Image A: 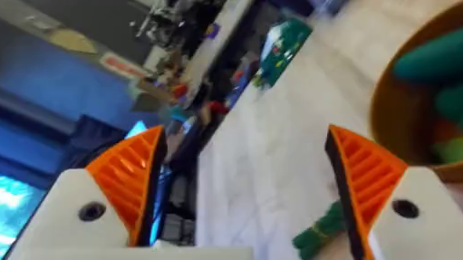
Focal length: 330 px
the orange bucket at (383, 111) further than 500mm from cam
no
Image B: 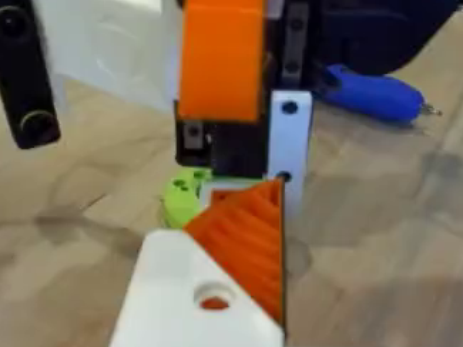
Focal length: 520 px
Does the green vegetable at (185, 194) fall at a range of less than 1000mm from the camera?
yes
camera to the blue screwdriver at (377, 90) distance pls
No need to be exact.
541mm
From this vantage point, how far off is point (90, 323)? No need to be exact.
342mm
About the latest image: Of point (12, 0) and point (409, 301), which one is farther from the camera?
point (409, 301)
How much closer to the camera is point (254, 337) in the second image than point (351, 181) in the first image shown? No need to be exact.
54mm
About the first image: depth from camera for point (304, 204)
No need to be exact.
469mm
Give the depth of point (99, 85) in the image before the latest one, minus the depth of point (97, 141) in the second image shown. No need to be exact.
2763mm
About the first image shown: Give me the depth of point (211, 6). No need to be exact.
2480mm
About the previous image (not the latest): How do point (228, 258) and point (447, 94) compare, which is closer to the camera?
point (228, 258)
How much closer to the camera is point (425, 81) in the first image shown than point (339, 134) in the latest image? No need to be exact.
276mm
